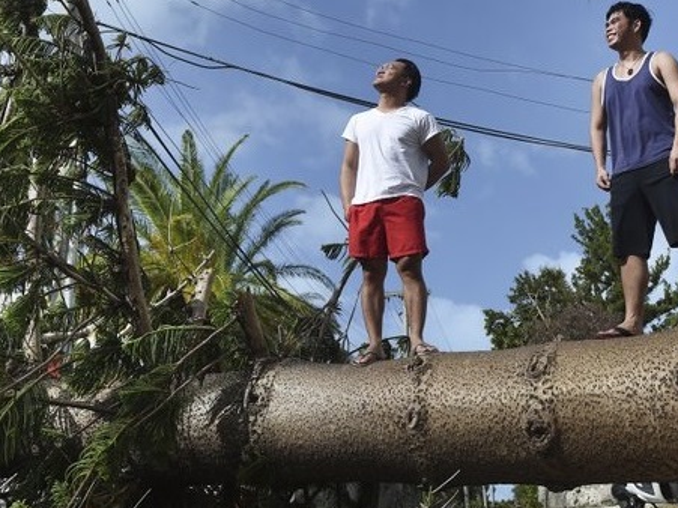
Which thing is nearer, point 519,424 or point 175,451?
point 519,424

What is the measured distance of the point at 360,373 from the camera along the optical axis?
13.1 ft

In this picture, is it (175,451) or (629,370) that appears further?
(175,451)

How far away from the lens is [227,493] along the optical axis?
455 centimetres

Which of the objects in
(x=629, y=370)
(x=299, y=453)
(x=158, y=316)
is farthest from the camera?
(x=158, y=316)

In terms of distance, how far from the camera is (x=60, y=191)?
4.59 meters

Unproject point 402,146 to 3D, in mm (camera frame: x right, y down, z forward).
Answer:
(298, -505, 4355)

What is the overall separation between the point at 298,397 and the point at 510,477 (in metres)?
0.96

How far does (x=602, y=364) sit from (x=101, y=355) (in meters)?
2.24

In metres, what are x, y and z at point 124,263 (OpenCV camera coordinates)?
(-1.07, 0.05, 4.69)

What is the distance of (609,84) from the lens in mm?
4097

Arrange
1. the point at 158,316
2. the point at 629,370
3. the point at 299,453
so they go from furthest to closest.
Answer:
the point at 158,316
the point at 299,453
the point at 629,370

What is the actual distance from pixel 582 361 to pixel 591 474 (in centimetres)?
43

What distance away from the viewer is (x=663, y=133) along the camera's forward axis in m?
3.86

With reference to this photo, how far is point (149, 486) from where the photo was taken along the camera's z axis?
445cm

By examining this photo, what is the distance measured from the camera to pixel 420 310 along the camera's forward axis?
4128 mm

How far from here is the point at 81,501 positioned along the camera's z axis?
4.08 m

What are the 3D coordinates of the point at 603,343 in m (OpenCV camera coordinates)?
(1.02, 0.34, 3.55)

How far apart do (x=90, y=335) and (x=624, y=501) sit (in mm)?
6826

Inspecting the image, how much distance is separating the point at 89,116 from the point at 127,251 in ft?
2.23

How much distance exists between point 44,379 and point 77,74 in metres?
1.43

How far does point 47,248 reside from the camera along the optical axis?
4588 millimetres
